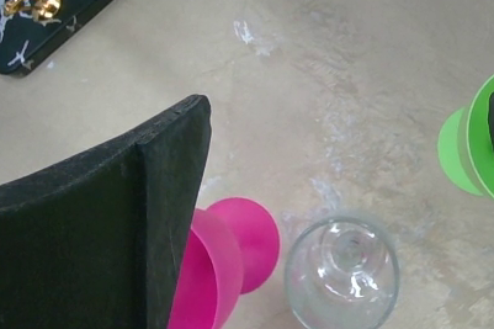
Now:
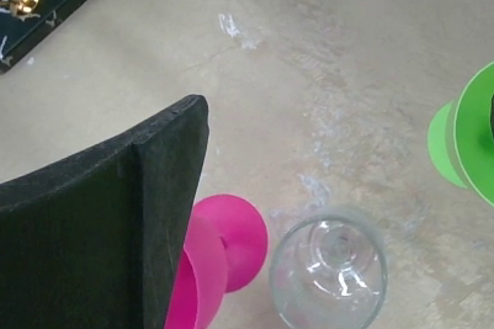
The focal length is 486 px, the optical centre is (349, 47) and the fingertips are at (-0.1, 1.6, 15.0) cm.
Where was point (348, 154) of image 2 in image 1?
[359, 159]
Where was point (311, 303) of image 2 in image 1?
[323, 305]
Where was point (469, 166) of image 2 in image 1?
[485, 174]
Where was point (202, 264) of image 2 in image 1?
[222, 265]
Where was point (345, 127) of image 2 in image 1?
[357, 133]
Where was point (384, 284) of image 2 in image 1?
[397, 286]
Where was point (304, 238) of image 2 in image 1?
[316, 241]
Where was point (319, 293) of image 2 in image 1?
[331, 296]
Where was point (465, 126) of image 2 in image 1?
[477, 134]
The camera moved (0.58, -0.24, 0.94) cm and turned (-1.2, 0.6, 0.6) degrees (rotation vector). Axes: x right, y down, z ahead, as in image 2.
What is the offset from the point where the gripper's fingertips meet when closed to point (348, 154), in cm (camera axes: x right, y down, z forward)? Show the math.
In image 1: (359, 159)
Lens distortion: small
With the camera's turn undone = (359, 159) rotated by (1.2, -0.6, -0.6) degrees = (355, 148)
Disparity in x = 355 − 348 = 7 px, too small to triangulate
Depth ≈ 39.8 cm
Right of the camera = (x − centre x) × depth ÷ focal length = (348 − 349) × 39.8 ÷ 486 = -0.1 cm
Down from the camera = (y − centre y) × depth ÷ focal length = (154 − 47) × 39.8 ÷ 486 = 8.8 cm
From the fingertips = (right, down, depth) − fingertips = (-0.1, 8.8, 39.8) − (-0.1, 1.6, 15.0) = (0.0, 7.2, 24.8) cm
Between the fingers? no
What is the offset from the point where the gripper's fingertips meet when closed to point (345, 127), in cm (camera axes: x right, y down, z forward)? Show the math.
In image 1: (357, 133)
Lens distortion: small
With the camera's turn undone = (357, 133) rotated by (1.2, -0.6, -0.6) degrees = (353, 122)
Disparity in x = 353 − 345 = 8 px, too small to triangulate
Depth ≈ 40.2 cm
Right of the camera = (x − centre x) × depth ÷ focal length = (345 − 349) × 40.2 ÷ 486 = -0.3 cm
Down from the camera = (y − centre y) × depth ÷ focal length = (127 − 47) × 40.2 ÷ 486 = 6.6 cm
From the fingertips = (right, down, depth) − fingertips = (-0.3, 6.6, 40.2) − (-0.1, 1.6, 15.0) = (-0.2, 5.0, 25.2) cm
Between the fingers? no
